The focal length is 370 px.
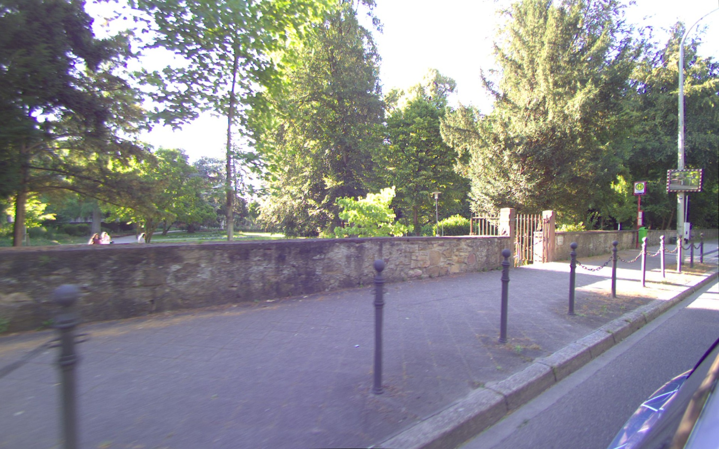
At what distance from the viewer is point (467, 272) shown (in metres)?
8.77

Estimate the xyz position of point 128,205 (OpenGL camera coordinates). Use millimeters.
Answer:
(-8435, 542, -13853)

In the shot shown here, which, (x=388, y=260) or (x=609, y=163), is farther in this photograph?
(x=609, y=163)

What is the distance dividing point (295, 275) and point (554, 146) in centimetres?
1085

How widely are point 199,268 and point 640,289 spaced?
818 centimetres

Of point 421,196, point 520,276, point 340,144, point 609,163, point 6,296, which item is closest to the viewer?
point 6,296

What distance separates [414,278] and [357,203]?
2.75 meters

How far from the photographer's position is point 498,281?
784 cm

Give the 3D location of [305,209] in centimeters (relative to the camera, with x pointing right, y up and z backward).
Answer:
(-373, 75, -2788)

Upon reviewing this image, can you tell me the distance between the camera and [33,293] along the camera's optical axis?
160 inches

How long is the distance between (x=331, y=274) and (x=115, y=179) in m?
11.2

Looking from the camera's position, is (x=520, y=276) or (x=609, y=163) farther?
(x=609, y=163)

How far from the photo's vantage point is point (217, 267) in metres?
5.35

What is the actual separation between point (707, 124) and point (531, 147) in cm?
2666

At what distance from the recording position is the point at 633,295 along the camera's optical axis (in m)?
6.89

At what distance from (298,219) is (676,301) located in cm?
2764

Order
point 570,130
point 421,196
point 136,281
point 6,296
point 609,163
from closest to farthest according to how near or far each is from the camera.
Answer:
point 6,296 < point 136,281 < point 570,130 < point 609,163 < point 421,196

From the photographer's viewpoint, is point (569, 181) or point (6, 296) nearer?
point (6, 296)

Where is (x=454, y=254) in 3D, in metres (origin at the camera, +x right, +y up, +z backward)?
(2.35, -0.78, -8.73)

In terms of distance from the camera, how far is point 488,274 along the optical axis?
863 cm

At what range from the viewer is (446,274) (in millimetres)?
8480

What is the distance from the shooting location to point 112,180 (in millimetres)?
13480

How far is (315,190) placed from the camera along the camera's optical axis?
1183 inches
